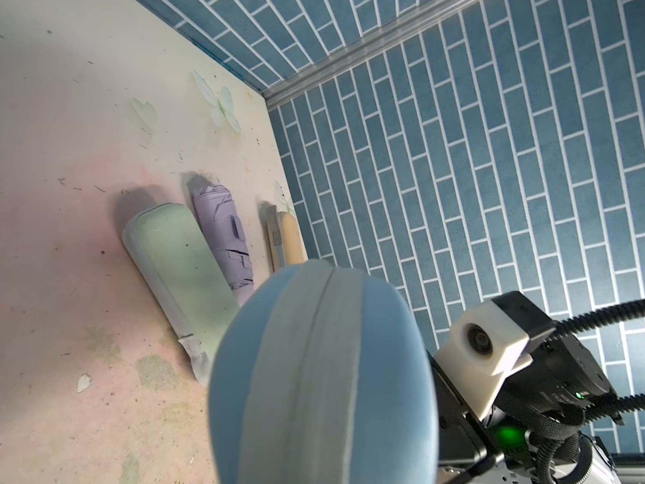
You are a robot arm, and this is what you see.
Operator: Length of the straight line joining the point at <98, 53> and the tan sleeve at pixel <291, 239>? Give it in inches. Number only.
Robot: 13.6
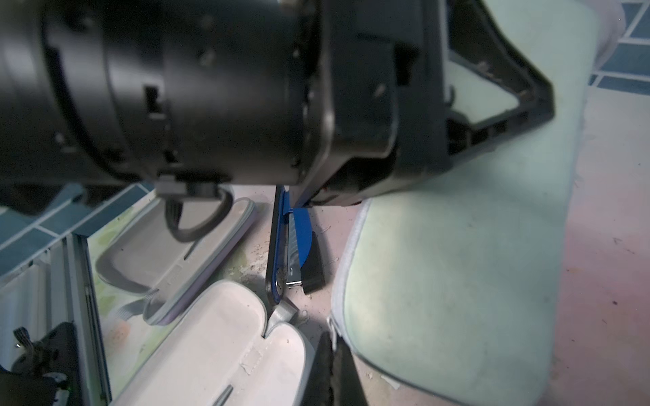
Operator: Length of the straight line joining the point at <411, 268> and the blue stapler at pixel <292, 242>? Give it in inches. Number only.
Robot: 8.0
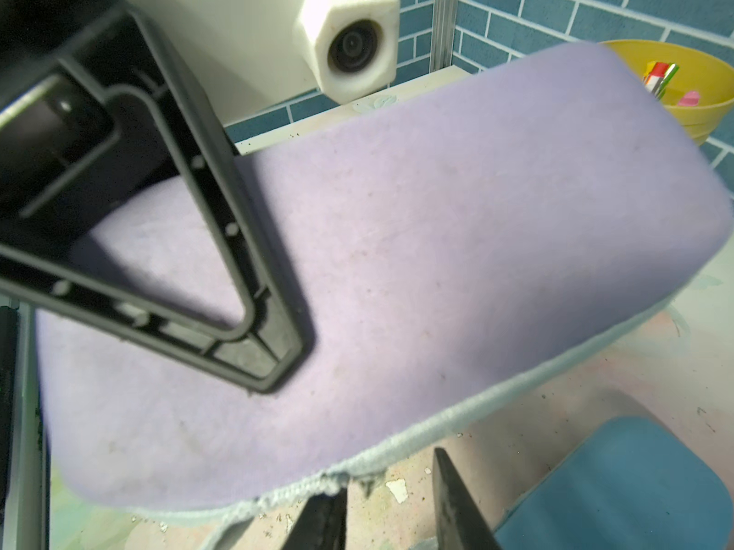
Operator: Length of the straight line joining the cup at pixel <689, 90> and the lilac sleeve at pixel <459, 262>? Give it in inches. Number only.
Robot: 13.7
